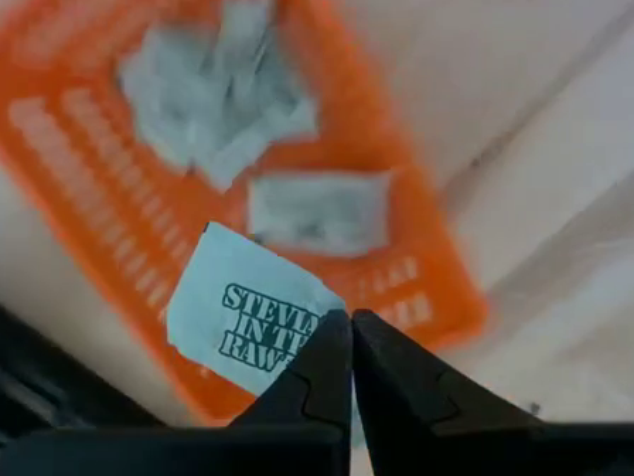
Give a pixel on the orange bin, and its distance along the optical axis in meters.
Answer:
(60, 140), 0.163 meters

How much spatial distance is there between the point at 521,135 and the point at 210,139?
0.396ft

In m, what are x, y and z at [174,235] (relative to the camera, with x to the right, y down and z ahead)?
(-0.063, -0.001, 0.201)

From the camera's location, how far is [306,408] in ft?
0.203

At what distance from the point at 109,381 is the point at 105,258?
118 mm

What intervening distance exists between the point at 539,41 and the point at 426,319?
0.120 metres

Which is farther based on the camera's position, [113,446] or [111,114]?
[111,114]

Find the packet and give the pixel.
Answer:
[251, 315]

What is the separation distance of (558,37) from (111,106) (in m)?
0.170

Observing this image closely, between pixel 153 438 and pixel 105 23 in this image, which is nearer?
pixel 153 438

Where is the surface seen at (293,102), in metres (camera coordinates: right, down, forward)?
(-0.009, -0.051, 0.173)

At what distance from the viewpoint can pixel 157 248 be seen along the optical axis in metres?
0.196

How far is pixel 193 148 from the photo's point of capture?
179 millimetres

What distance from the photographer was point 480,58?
17.2cm

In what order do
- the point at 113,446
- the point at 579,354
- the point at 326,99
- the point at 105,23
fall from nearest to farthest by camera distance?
the point at 113,446 → the point at 105,23 → the point at 326,99 → the point at 579,354

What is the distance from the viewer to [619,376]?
21.5 cm

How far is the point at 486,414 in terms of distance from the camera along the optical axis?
0.060m

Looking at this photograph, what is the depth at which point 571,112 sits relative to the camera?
175 millimetres

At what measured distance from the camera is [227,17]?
0.164 m
